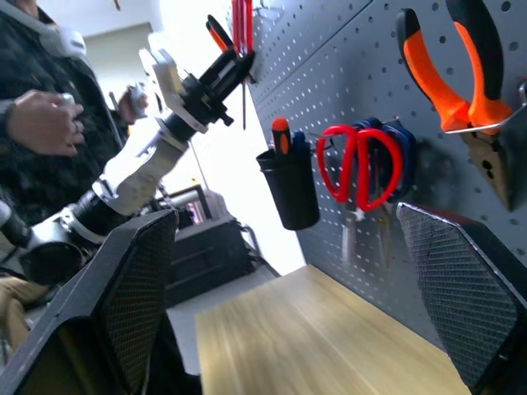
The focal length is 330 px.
Q: With pixel x increasing to the right, is the image centre's x minus the red-handled steel scissors's x-coordinate positive or negative?
A: Negative
Q: Which half of a mirrored copy of this photo contains the red-handled steel scissors, right or left?
A: Left
